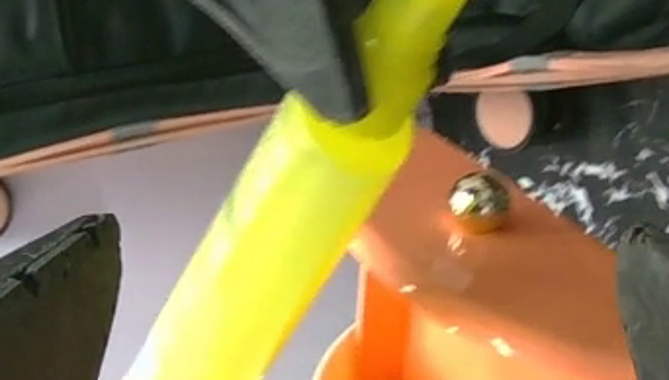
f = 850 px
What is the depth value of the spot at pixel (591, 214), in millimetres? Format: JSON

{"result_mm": 561}

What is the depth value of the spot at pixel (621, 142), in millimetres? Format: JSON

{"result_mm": 521}

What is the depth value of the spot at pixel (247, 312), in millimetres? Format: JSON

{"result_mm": 232}

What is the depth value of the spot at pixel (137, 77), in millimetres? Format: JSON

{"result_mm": 597}

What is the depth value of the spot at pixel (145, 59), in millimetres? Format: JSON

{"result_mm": 598}

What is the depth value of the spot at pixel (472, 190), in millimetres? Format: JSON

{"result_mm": 296}

